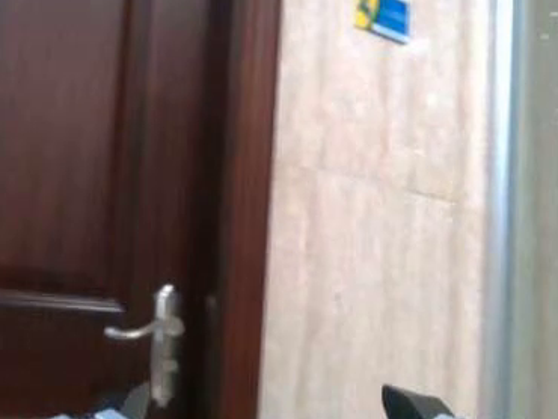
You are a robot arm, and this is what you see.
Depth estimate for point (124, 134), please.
77.6 cm, roughly.
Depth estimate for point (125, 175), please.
77.1 cm, roughly.
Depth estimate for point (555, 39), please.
110.9 cm, roughly.
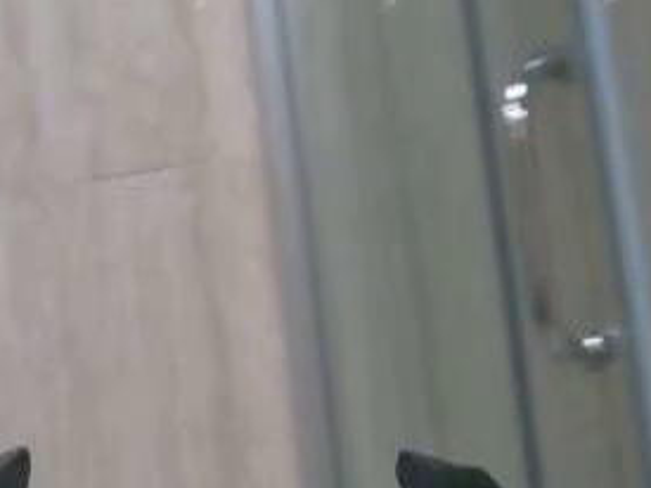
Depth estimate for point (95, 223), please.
82.4 cm, roughly.
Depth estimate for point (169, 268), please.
85.0 cm, roughly.
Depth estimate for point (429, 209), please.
68.3 cm, roughly.
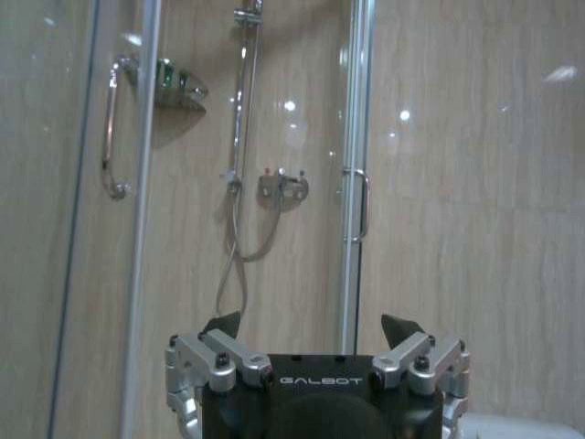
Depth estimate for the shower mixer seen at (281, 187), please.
118.4 cm, roughly.
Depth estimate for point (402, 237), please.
120.1 cm, roughly.
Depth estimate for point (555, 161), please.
120.4 cm, roughly.
